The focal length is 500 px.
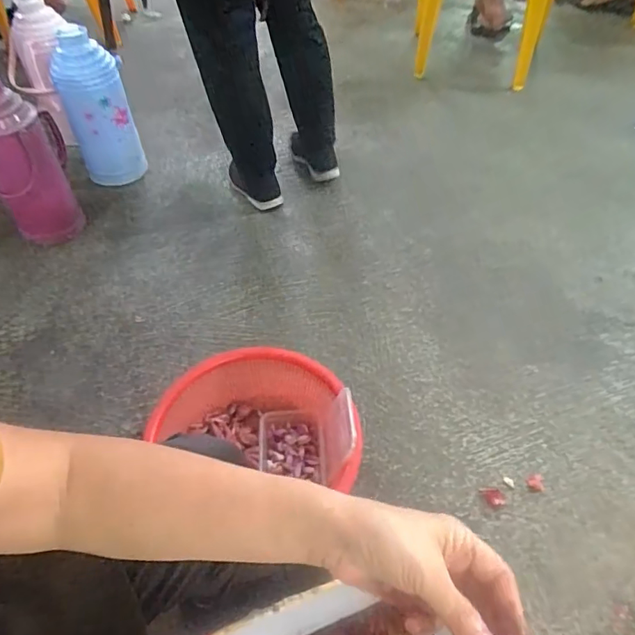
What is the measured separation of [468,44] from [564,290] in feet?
4.348

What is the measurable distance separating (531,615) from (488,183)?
109.8cm

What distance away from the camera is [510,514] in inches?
32.76

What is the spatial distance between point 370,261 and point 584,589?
0.778m

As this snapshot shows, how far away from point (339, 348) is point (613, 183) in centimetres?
99.8

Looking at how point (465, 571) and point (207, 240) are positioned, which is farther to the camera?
point (207, 240)

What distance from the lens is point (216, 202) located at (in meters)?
1.371

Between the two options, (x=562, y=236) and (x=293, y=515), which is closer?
(x=293, y=515)

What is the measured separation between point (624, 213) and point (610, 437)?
0.714 metres

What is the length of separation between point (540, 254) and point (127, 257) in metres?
1.012

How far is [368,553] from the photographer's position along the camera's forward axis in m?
0.318

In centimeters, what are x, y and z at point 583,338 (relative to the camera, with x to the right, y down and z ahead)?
(57.3, 4.5, 107.0)

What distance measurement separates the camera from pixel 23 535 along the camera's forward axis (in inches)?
12.98

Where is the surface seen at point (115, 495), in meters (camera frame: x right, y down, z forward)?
(-0.139, 0.122, 0.339)

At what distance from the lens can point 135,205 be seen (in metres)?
1.369

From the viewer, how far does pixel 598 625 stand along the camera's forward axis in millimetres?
727

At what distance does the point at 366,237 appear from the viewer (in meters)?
1.274

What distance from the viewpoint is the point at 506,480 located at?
34.09 inches

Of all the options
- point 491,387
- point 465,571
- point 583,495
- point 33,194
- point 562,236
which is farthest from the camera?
point 562,236

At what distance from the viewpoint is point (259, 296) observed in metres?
1.145

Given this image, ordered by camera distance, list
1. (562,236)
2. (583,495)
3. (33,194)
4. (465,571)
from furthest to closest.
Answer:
1. (562,236)
2. (33,194)
3. (583,495)
4. (465,571)

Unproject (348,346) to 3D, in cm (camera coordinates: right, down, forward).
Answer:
(6.5, 6.2, 105.8)

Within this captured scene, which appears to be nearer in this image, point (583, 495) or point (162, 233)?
point (583, 495)
